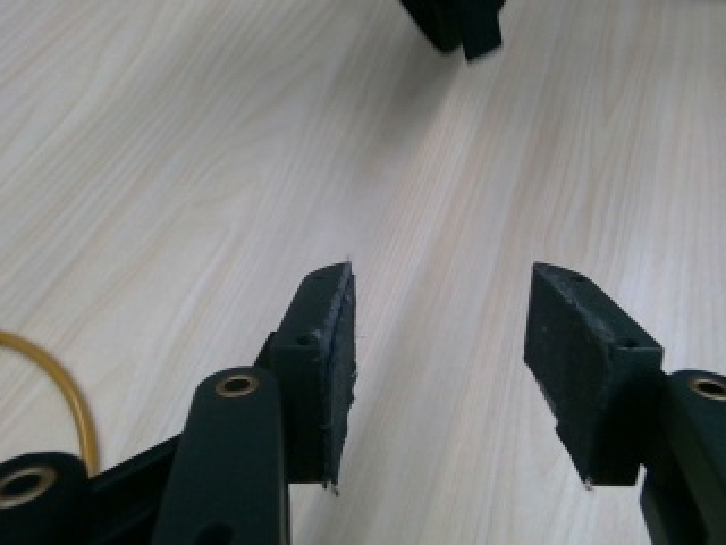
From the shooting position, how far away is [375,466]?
184mm

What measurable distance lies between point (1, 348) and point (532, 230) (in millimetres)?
237

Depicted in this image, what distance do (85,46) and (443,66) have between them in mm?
220

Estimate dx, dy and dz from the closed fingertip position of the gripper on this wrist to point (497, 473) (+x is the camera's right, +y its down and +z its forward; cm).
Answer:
(3.2, 6.7, 6.8)

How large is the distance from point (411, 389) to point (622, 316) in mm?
129

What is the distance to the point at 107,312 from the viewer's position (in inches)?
8.68

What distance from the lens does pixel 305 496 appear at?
18.0 cm

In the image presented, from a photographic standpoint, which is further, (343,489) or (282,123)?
(282,123)

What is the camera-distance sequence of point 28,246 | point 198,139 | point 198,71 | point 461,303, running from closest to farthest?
point 461,303 < point 28,246 < point 198,139 < point 198,71

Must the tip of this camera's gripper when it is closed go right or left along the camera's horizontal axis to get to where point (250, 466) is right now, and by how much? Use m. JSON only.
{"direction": "left", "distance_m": 0.031}

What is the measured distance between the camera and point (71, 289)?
227 mm

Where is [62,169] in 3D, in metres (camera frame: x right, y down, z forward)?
(-0.153, -0.053, 0.262)

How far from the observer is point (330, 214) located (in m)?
0.241

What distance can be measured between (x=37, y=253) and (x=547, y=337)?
236mm

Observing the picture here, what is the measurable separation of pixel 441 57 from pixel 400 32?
0.035m

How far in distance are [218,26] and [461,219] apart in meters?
0.209

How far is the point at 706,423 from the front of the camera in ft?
0.193

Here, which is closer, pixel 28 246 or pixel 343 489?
pixel 343 489

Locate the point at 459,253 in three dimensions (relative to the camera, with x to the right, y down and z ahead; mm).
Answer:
(45, -9, 228)

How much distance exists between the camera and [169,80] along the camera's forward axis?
295mm

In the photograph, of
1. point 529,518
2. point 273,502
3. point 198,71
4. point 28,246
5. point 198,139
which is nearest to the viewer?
point 273,502

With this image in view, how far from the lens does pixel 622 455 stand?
0.240 ft

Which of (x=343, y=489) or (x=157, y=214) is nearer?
(x=343, y=489)

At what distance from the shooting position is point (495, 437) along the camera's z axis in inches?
7.34

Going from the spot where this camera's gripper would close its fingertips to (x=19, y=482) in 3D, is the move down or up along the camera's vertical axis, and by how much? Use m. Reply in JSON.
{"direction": "down", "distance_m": 0.016}

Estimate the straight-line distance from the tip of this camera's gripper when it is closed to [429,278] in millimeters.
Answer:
111

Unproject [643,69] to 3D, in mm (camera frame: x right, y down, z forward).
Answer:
(172, -125, 288)
